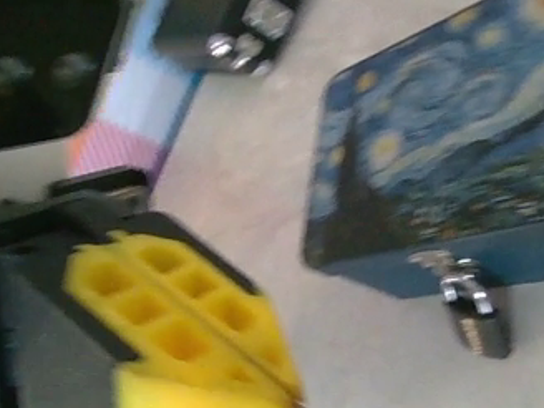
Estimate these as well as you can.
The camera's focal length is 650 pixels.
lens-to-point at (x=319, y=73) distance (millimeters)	572
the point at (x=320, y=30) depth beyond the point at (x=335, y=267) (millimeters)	249
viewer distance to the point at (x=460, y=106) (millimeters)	310
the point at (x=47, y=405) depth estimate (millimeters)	153
